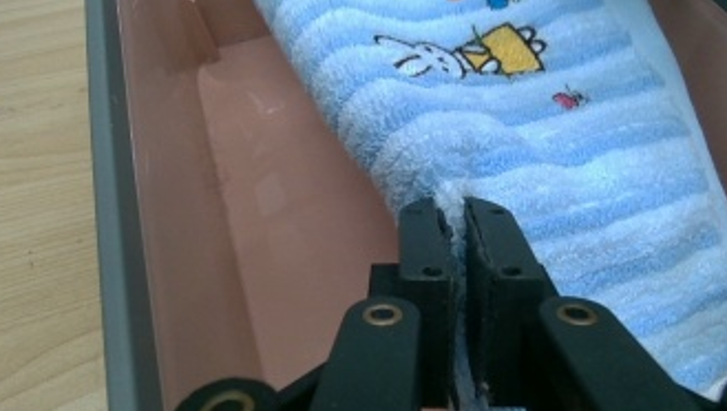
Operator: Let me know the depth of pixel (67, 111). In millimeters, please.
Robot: approximately 250 mm
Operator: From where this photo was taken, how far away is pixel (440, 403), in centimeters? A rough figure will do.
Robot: approximately 8 cm
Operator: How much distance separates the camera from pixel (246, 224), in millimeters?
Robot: approximately 205 mm
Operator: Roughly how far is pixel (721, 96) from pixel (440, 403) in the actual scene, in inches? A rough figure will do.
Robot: approximately 6 in
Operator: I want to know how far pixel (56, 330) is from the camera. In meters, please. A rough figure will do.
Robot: approximately 0.19 m
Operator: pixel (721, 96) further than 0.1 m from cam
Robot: yes
